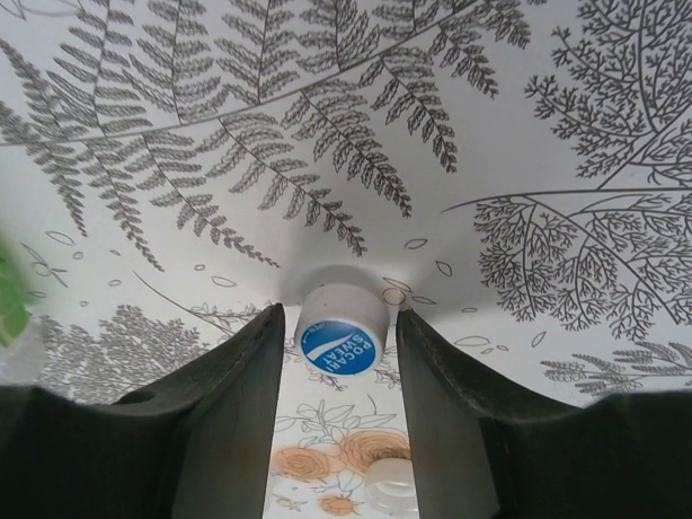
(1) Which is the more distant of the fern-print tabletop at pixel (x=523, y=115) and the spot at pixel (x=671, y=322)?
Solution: spot at pixel (x=671, y=322)
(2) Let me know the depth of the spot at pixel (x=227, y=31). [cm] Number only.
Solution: 11
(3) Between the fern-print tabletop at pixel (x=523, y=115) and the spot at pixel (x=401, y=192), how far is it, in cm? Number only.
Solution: 4
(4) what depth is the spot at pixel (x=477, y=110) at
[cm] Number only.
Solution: 11
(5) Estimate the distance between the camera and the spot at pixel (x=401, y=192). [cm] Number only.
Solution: 12
